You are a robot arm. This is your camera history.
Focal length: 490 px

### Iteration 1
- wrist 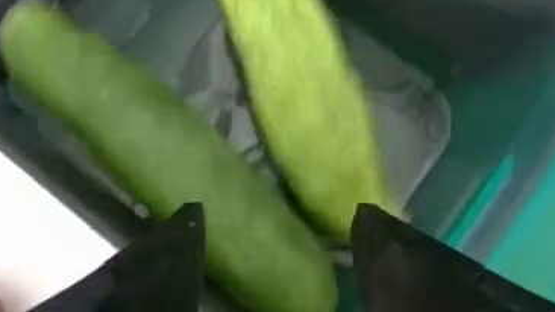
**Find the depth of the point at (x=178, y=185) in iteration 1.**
Roughly 17.1 cm.

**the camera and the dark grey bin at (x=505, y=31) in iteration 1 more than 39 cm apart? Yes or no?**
No.


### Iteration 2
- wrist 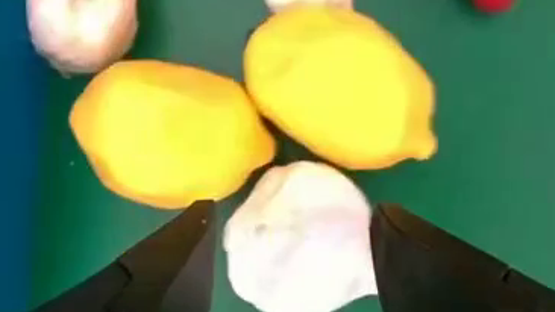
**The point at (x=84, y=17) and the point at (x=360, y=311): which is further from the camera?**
The point at (x=360, y=311).

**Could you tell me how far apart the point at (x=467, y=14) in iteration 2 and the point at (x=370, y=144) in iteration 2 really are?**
Roughly 7.8 cm.


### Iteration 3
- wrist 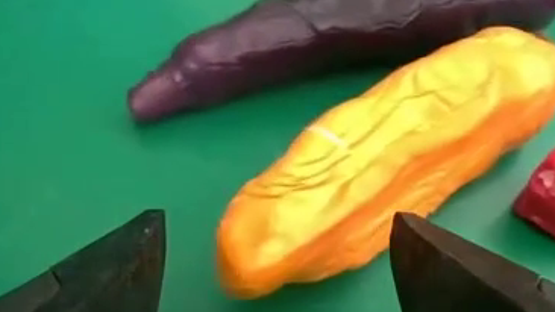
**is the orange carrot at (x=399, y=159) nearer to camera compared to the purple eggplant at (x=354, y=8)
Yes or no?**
Yes.

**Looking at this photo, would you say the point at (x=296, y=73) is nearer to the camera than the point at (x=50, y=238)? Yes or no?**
No.


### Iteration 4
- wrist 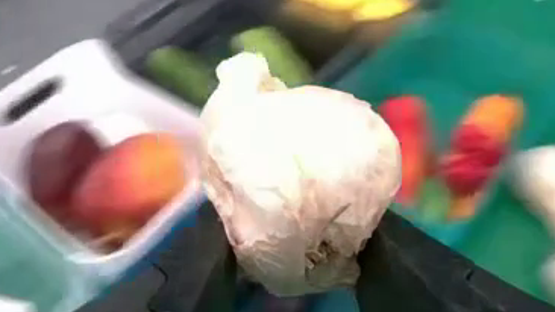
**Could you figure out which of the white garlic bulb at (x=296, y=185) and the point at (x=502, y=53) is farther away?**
The point at (x=502, y=53).

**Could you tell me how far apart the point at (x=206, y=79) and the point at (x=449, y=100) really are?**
Roughly 21.0 cm.

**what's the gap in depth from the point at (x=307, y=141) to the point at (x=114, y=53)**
Roughly 34.5 cm.

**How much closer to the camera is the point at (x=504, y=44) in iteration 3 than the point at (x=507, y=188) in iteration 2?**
4.7 cm.

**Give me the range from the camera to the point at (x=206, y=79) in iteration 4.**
Roughly 41.6 cm.

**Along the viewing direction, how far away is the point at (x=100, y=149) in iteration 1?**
Roughly 17.9 cm.

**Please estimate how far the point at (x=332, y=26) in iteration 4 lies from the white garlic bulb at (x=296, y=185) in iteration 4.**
Roughly 36.0 cm.

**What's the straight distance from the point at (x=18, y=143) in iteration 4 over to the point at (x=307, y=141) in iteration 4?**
Roughly 34.9 cm.

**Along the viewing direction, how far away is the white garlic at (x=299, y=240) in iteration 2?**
Roughly 15.3 cm.

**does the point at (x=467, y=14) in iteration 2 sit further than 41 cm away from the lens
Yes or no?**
No.

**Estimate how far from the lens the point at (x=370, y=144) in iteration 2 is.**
Roughly 15.4 cm.

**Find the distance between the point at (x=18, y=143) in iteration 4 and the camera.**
Roughly 37.0 cm.

